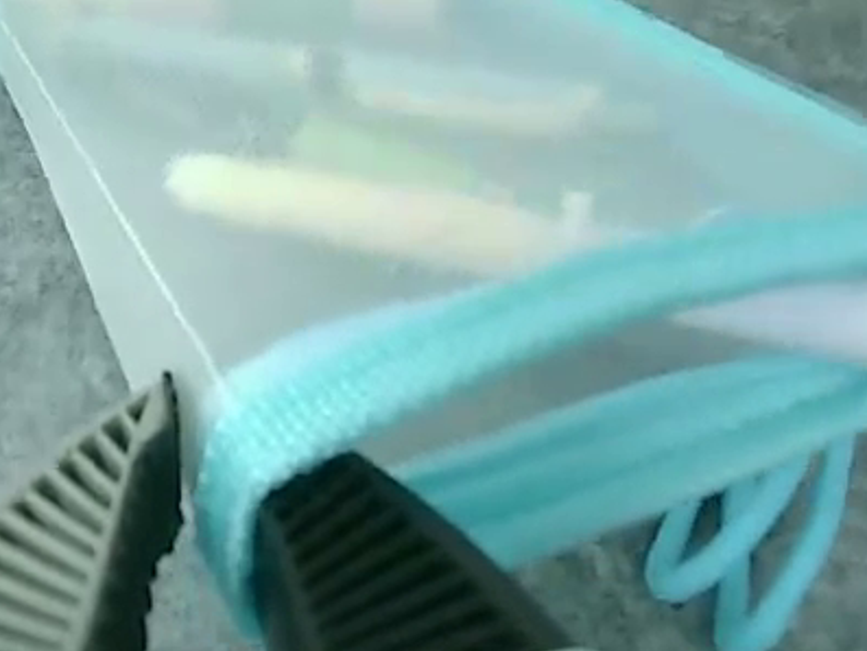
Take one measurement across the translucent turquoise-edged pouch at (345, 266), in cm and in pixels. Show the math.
Actual size ~ 19.0 cm
Opposite edges: (14, 98), (835, 516)
Size in the image = sqrt((835 - 14)**2 + (516 - 98)**2) = 921 px
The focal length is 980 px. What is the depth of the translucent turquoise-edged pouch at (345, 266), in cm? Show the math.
Distance = focal length * actual size / size in the image = 980 * 19.0 / 921 = 20.2 cm
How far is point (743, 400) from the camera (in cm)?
13.4
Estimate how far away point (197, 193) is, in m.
0.19
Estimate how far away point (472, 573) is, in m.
0.09
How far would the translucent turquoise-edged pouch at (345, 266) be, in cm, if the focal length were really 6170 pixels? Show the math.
Distance = focal length * actual size / size in the image = 6170 * 19.0 / 921 = 127.3 cm
